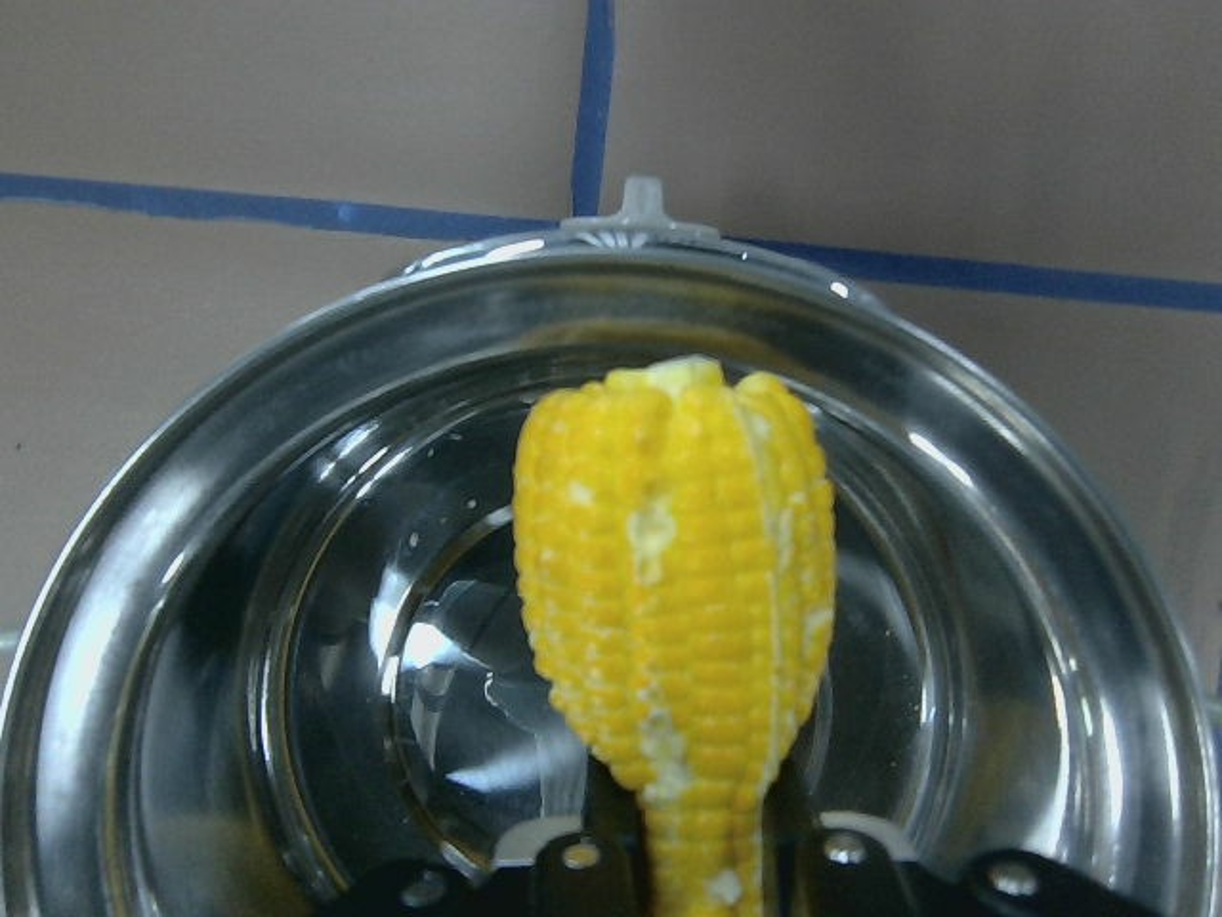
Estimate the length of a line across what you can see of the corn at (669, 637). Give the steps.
Actual size ≈ 4.4 cm
Endpoints: (531, 637), (829, 637)
Size in pixels = 829 − 531 = 298 px
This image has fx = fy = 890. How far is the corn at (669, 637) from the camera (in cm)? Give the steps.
Depth = focal length × actual size / size in pixels = 890 × 4.4 / 298 = 13.1 cm
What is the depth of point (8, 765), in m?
0.165
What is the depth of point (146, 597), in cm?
17.0
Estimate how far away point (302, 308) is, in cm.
29.2
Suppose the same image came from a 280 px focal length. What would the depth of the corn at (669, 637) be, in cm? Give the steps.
Depth = focal length × actual size / size in pixels = 280 × 4.4 / 298 = 4.1 cm
